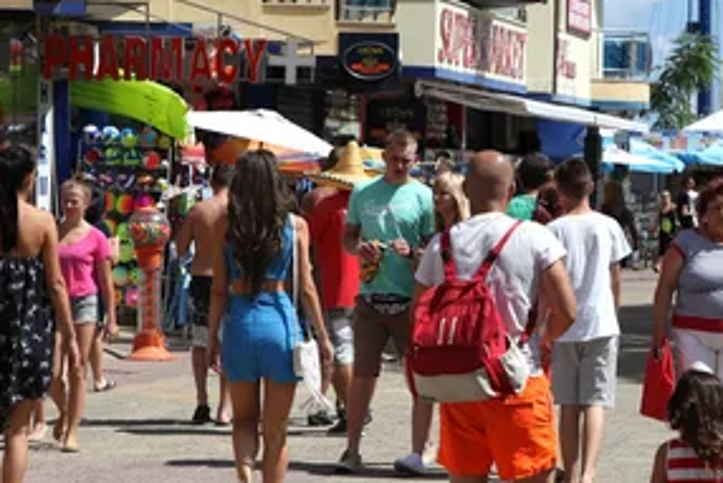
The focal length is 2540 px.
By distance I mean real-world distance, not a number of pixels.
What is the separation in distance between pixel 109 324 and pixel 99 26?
47.1ft

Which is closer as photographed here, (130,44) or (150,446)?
(150,446)

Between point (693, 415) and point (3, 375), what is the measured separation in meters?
4.40

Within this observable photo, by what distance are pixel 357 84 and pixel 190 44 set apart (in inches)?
377

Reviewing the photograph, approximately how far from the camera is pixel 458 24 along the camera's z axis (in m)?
42.4

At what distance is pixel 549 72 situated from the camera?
53.5 meters

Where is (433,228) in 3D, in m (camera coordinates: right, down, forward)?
(0.41, -0.07, 14.35)

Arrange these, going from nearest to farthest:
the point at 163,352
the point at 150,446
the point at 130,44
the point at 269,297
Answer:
the point at 269,297 < the point at 150,446 < the point at 163,352 < the point at 130,44

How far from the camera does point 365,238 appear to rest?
46.4 feet

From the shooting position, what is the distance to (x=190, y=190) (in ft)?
84.6

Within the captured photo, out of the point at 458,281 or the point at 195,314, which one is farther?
the point at 195,314

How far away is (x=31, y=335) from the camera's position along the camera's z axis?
11.6 meters

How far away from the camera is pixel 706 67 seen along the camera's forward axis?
257 feet

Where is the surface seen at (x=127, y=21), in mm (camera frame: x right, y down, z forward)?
(-2918, -2747, 31915)

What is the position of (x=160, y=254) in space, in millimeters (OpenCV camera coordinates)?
(-1855, 117, 23595)

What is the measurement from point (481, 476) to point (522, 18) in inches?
1643

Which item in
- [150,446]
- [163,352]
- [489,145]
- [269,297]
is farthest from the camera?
[489,145]

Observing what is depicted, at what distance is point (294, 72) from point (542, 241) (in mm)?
22838

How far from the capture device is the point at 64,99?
28646mm

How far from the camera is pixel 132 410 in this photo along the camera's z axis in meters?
18.1

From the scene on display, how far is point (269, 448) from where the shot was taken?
11.3 metres

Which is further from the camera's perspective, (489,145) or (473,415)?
(489,145)

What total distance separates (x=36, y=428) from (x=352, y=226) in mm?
2787
